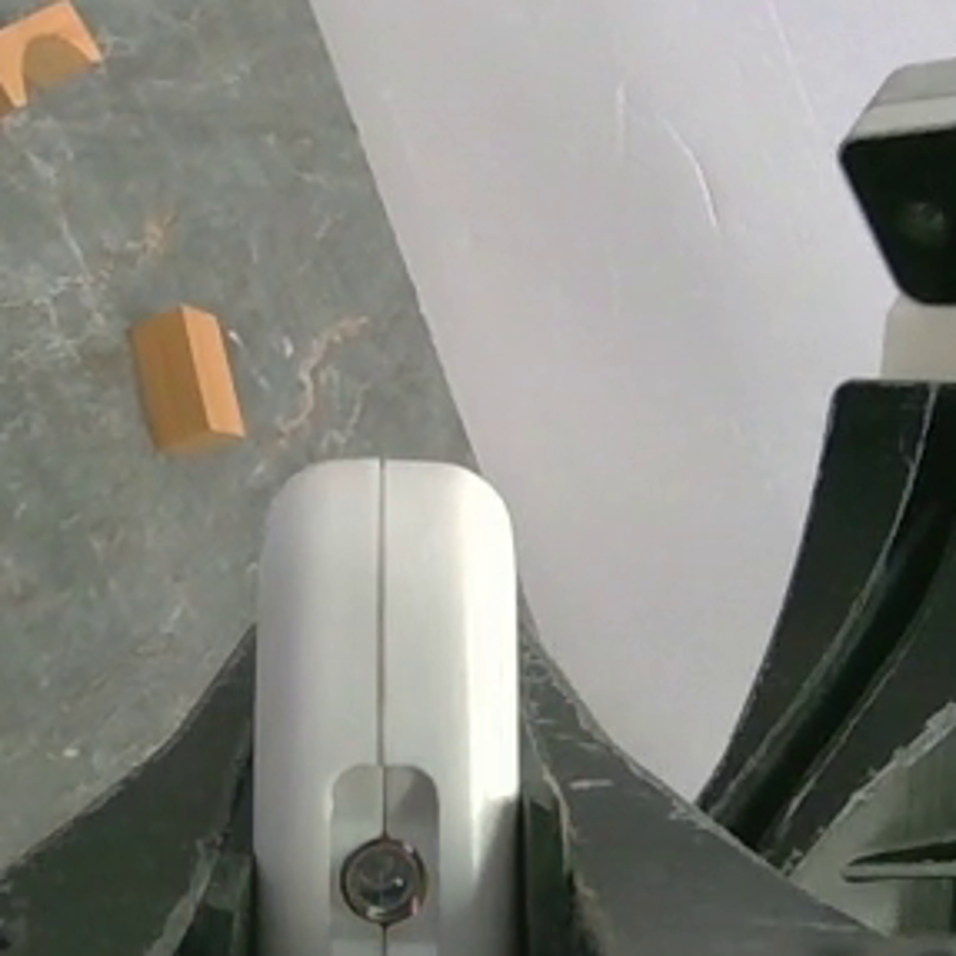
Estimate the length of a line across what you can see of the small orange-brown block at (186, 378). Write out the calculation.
Actual span ≈ 5.4 cm
Opposite edges: (173, 312), (202, 452)
Span in the image = √((202 − 173)² + (452 − 312)²) = 143 px
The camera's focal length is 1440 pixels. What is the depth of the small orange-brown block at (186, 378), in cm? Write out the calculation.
Depth = focal length × actual span / span in the image = 1440 × 5.4 / 143 = 54.4 cm
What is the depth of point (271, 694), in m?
0.092
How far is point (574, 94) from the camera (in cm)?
84.8
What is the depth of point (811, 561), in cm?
24.8
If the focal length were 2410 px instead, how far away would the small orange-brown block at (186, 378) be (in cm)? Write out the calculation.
Depth = focal length × actual span / span in the image = 2410 × 5.4 / 143 = 91.0 cm
